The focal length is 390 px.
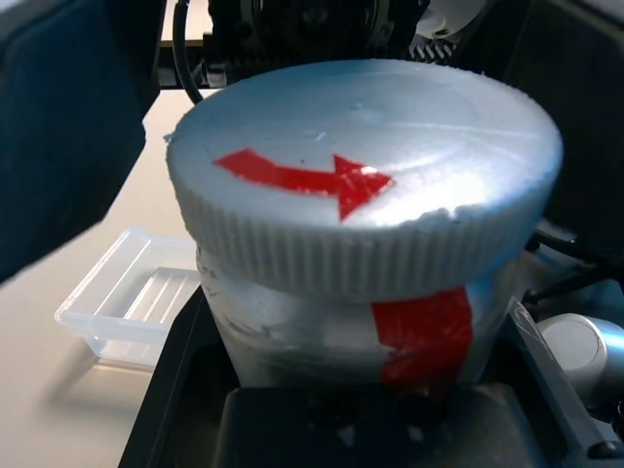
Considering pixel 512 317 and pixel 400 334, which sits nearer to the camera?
pixel 400 334

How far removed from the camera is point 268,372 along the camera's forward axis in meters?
0.070

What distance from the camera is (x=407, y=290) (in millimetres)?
54

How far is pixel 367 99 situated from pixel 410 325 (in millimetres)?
42

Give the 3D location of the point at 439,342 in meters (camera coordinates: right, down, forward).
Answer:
(0.020, 0.017, 0.061)

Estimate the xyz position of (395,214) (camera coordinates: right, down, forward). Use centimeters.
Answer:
(1.0, -0.3, 4.9)

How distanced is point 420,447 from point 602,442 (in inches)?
1.27

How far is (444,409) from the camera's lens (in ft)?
0.197

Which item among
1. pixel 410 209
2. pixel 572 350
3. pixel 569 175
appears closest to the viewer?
pixel 410 209

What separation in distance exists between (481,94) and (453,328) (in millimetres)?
44

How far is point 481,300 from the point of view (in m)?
0.062

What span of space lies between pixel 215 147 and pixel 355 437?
4.9 cm

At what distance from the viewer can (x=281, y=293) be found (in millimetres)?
60

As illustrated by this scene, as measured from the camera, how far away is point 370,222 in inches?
1.91

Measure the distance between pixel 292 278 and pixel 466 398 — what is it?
3.5 cm

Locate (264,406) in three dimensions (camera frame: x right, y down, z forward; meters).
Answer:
(-0.008, 0.027, 0.061)

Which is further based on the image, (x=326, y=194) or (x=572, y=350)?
(x=572, y=350)

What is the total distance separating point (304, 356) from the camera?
6.3 cm

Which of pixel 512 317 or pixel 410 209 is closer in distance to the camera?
pixel 410 209

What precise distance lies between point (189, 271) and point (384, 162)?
0.294 metres

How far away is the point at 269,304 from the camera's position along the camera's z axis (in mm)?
62

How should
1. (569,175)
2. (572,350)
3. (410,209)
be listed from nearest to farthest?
1. (410,209)
2. (569,175)
3. (572,350)

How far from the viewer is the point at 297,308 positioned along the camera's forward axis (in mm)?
60
